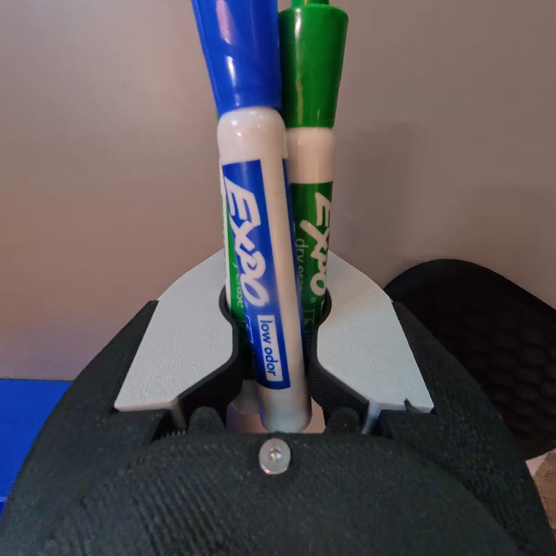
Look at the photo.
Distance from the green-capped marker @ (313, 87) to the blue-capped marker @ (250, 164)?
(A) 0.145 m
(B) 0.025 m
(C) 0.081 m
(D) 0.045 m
B
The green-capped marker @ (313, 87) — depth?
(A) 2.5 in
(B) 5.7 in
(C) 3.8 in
A
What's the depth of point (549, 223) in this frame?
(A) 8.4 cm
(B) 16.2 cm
B
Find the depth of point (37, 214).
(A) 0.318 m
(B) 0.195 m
B
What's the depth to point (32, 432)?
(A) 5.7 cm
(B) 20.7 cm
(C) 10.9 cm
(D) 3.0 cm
B
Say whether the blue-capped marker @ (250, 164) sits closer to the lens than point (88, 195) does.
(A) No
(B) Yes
B
